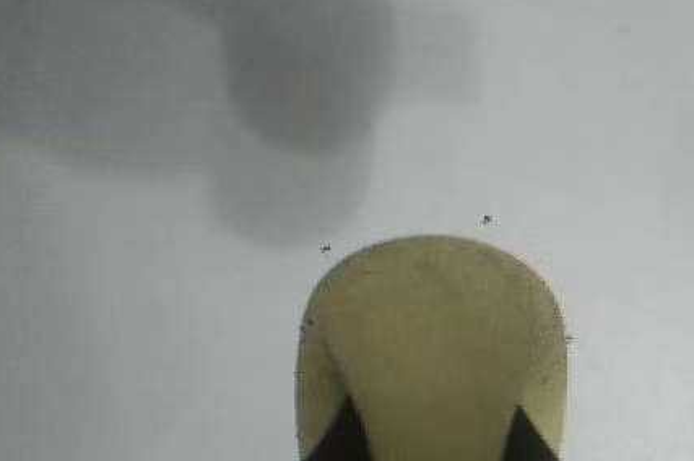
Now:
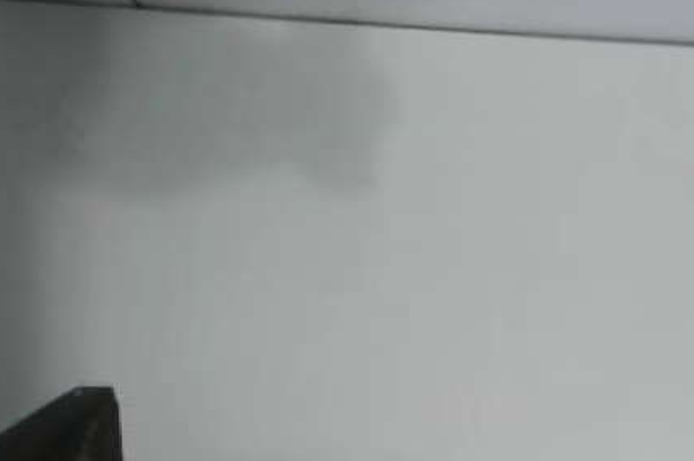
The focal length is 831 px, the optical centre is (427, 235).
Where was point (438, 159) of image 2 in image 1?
out of view
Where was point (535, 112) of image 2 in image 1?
out of view
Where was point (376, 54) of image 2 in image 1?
out of view
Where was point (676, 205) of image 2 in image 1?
out of view
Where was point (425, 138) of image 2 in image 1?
out of view
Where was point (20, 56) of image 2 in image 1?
out of view
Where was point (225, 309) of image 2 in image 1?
out of view
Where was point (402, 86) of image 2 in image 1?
out of view
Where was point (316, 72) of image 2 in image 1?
out of view
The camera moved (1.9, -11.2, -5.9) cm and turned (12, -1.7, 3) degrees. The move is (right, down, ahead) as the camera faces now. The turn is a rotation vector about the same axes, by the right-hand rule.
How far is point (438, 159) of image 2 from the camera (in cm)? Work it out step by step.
In image 1: out of view, so can't triangulate
Estimated depth ≈ 33.1 cm
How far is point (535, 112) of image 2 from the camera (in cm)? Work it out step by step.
In image 1: out of view, so can't triangulate
Estimated depth ≈ 33.3 cm
